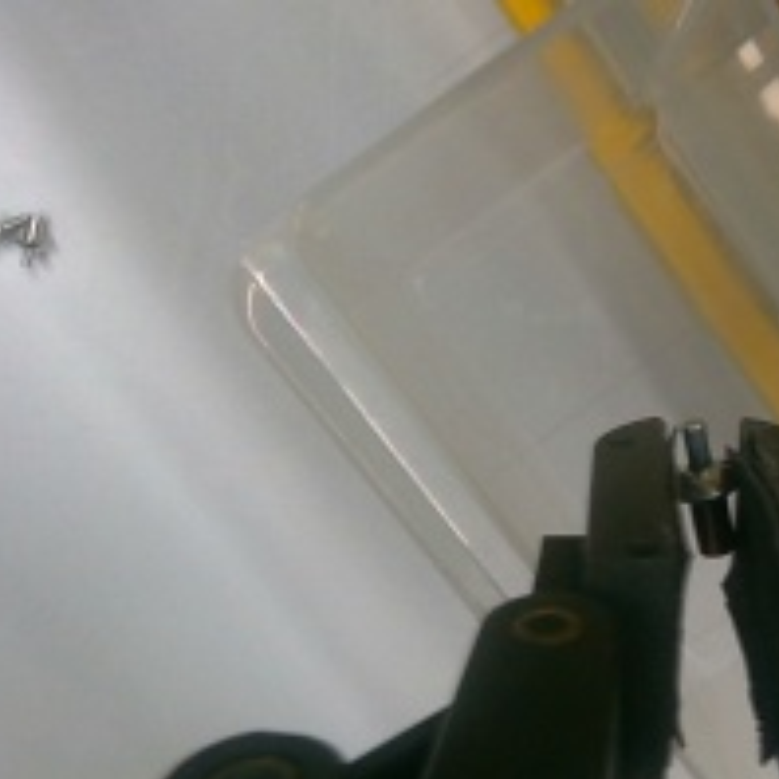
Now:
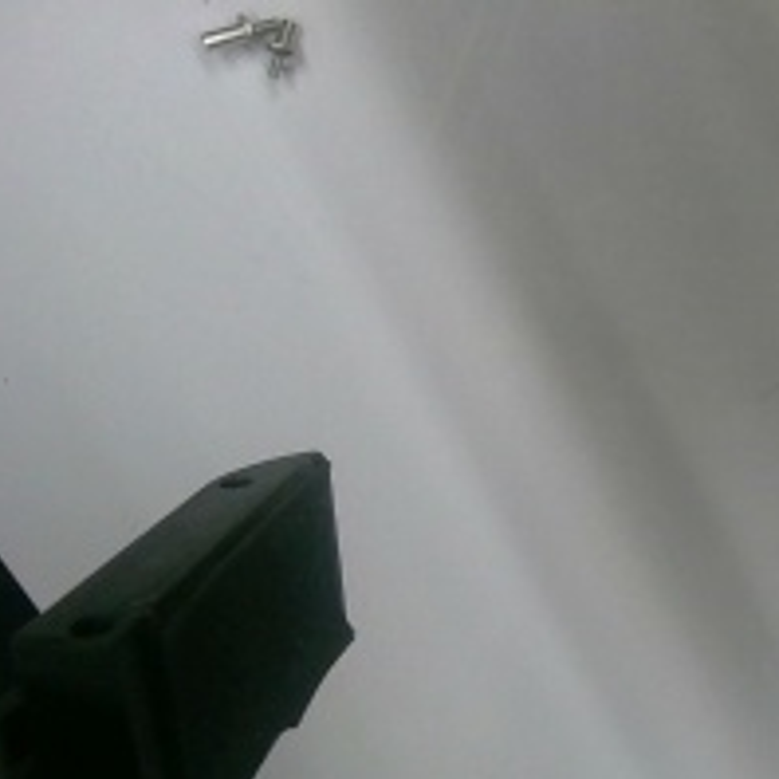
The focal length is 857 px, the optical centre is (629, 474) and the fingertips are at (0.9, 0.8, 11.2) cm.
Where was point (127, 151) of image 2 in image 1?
out of view
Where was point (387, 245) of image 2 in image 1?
[150, 389]
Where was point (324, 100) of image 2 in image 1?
[78, 276]
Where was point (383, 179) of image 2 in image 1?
[137, 334]
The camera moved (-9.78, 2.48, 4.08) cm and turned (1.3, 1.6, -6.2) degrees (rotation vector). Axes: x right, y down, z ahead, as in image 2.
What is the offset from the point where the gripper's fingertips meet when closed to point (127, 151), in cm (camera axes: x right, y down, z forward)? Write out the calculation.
Same point in image 1: out of view, so can't triangulate
Depth ≈ 22.9 cm
Right of the camera ≈ -13.6 cm
Down from the camera ≈ -8.7 cm
Offset = (right, down, depth) − fingertips = (-13.6, -8.7, 22.9) − (0.9, 0.8, 11.2) = (-14.5, -9.5, 11.7) cm
If I closed now, would that point be between the fingertips? no
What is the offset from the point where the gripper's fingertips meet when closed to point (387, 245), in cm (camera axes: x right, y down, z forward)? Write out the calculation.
Same point in image 1: (150, 389)
Lens distortion: small
With the camera's turn undone = (150, 389) rotated by (-1.3, -1.6, 6.2) degrees = (131, 354)
Disparity in x = 131 − 387 = -256 px
Pixels from centre = 131 − 629 = -498 px
Depth = (focal length × move right − pixels from centre × move ahead) ÷ disparity = (857 × (-9.78) − (-498) × 4.08) ÷ (-256) = (-8381.46 − (-2031.84)) ÷ (-256) = -6349.62 ÷ (-256) = 24.8 cm
Right of the camera = (x − centre x) × depth ÷ focal length = (387 − 629) × 24.8 ÷ 857 = -7.0 cm
Down from the camera = (y − centre y) × depth ÷ focal length = (245 − 474) × 24.8 ÷ 857 = -6.6 cm
Offset = (right, down, depth) − fingertips = (-7.0, -6.6, 24.8) − (0.9, 0.8, 11.2) = (-7.9, -7.4, 13.6) cm
If I closed now, would that point be between the fingertips? no
